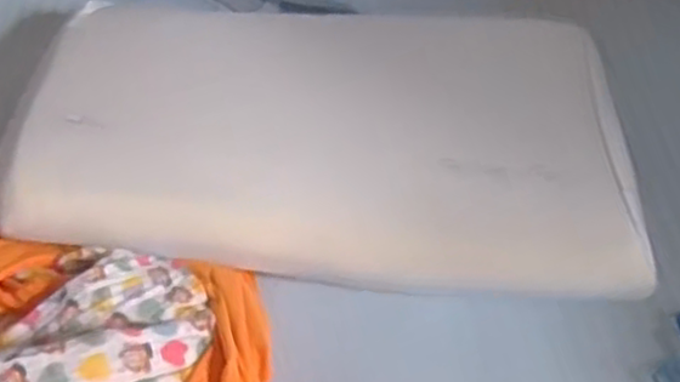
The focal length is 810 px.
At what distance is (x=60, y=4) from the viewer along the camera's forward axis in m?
1.136

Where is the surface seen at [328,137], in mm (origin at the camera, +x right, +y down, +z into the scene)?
(-12, -58, 879)

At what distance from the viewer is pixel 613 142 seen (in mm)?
910

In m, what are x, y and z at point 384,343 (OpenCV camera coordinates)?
(0.043, 0.149, 0.800)

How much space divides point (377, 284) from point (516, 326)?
149mm

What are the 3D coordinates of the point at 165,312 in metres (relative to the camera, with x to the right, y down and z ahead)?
(-0.157, 0.109, 0.735)

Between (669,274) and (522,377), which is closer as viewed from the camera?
(522,377)

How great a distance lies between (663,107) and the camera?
3.366 feet

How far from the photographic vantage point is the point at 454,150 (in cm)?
86.1

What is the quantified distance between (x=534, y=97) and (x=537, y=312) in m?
0.227

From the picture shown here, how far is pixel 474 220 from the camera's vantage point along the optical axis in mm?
857

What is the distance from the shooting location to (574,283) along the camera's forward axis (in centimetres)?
83.4

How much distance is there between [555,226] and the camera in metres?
0.836

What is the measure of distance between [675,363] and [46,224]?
629mm

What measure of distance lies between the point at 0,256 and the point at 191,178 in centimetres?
19.7

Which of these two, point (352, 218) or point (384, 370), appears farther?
point (352, 218)

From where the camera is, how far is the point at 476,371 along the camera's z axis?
78.5 centimetres

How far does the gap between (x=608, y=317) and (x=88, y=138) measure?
557mm

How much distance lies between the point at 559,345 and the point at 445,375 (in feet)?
0.395

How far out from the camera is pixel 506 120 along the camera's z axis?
85.4 cm

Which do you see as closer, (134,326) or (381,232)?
(134,326)
